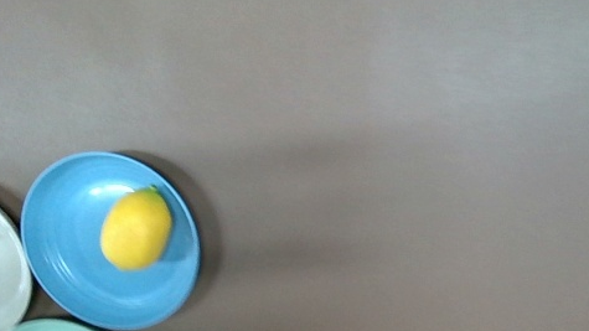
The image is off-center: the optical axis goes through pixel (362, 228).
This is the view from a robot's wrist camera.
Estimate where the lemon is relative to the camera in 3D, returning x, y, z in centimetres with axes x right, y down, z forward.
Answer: [-22.5, 0.0, 47.2]
